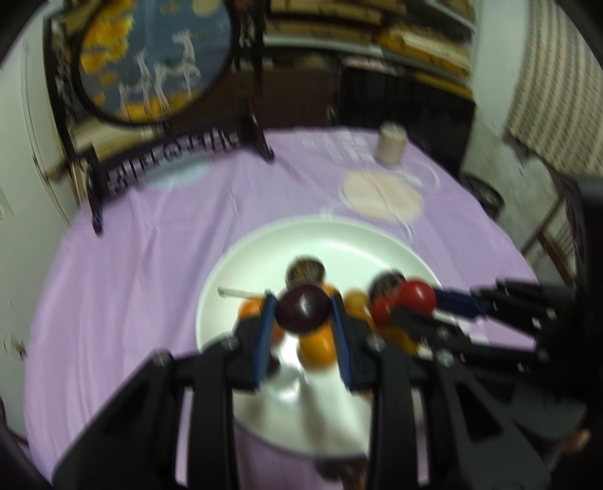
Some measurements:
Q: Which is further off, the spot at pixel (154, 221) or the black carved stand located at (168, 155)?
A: The black carved stand located at (168, 155).
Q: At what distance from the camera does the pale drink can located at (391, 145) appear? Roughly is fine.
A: 0.45 m.
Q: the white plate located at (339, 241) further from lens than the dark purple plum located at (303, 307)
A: Yes.
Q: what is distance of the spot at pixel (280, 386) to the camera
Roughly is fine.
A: 0.17 m.
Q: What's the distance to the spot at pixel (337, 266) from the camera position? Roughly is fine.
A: 0.27 m.
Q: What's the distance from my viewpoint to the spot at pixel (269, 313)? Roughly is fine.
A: 0.10 m.
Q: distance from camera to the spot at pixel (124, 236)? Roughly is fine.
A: 0.29 m.
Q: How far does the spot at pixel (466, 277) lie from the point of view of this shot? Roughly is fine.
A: 0.27 m.
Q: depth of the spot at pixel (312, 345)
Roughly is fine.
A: 0.18 m.
